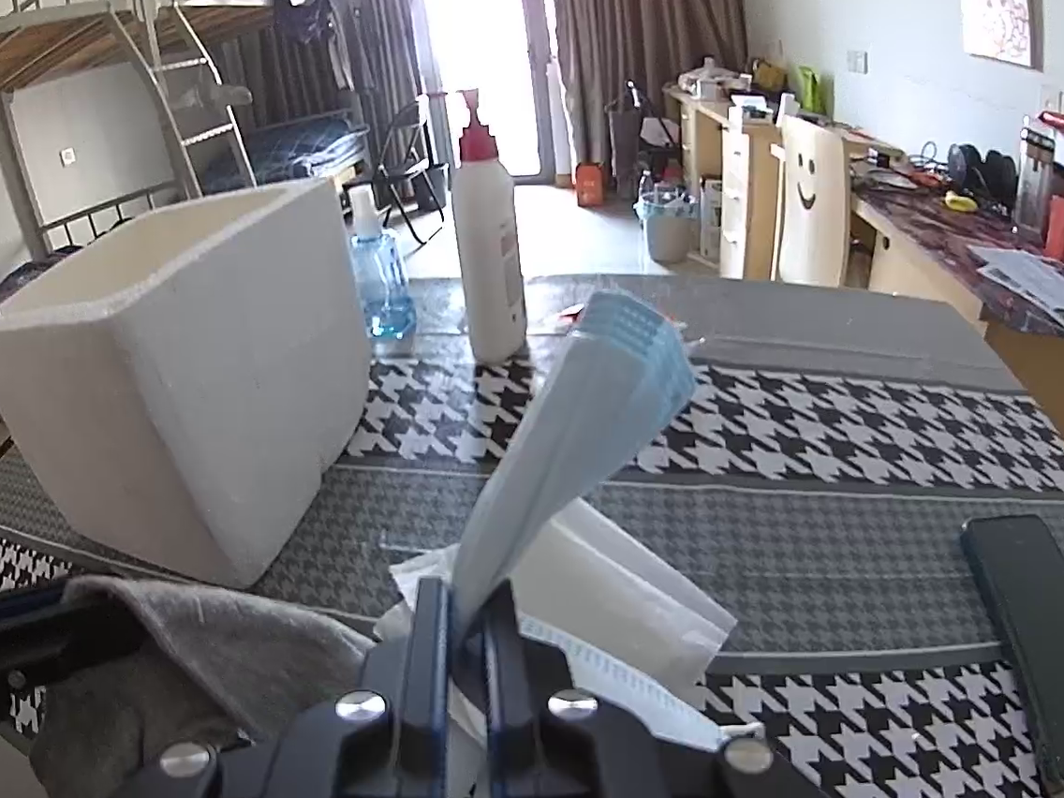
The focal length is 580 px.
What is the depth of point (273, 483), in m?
0.29
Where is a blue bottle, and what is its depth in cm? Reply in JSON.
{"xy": [383, 278], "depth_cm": 45.3}
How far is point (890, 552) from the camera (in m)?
0.24
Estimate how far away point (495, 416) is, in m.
0.37
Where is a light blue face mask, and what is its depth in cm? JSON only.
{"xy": [575, 428], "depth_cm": 11.5}
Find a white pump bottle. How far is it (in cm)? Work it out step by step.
Pixel: (488, 250)
Endpoints: (454, 230), (516, 224)
Size in pixels = sqrt((516 - 454)**2 + (230 - 224)**2) = 62 px
Actual size ~ 4.2 cm
Depth = focal length * actual size / size in pixels = 580 * 4.2 / 62 = 39.3 cm
